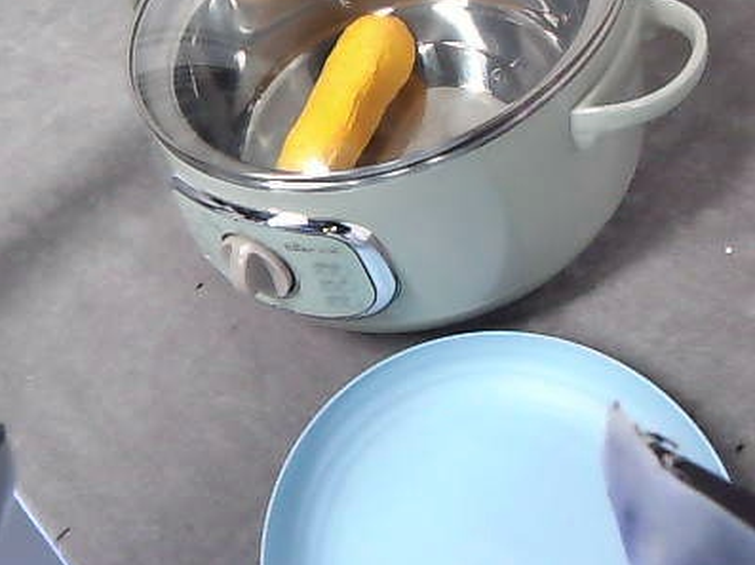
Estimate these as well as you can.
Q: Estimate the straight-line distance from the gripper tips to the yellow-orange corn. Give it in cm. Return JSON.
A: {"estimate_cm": 34.0}
